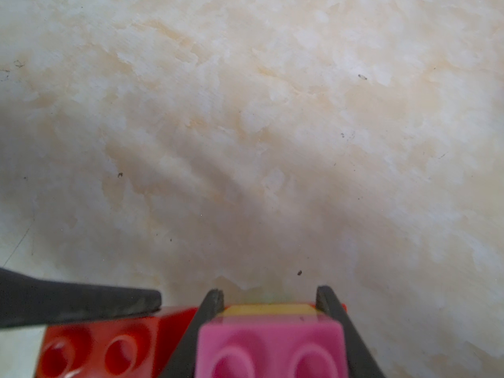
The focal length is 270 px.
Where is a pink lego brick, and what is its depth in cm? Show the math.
Location: (271, 357)
Opposite edges: (196, 352), (346, 352)
Size in pixels = 346 − 196 = 150 px
Physical size ≈ 3.2 cm
Distance = focal length × physical size / size in pixels = 270 × 3.2 / 150 = 5.8 cm
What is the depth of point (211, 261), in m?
0.173
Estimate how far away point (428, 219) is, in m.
0.187
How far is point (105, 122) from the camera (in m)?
0.211
